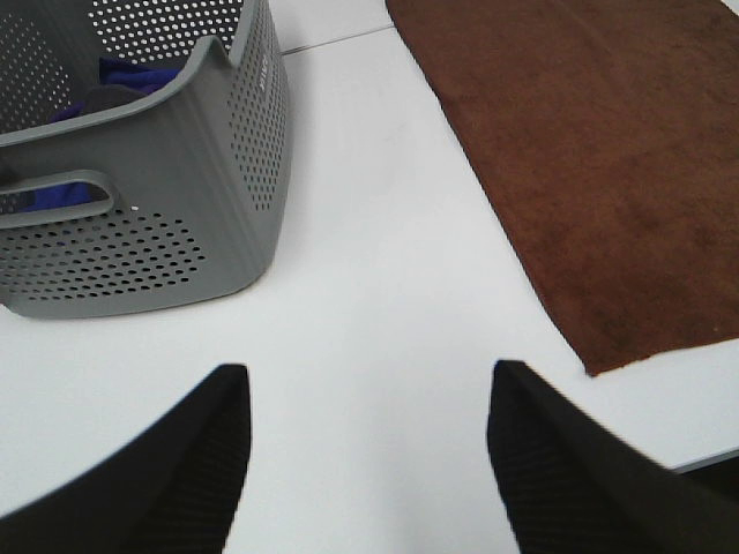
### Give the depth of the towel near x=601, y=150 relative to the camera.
50.4 centimetres

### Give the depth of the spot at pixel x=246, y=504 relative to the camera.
35.6 centimetres

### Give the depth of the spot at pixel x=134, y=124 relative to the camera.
31.6 centimetres

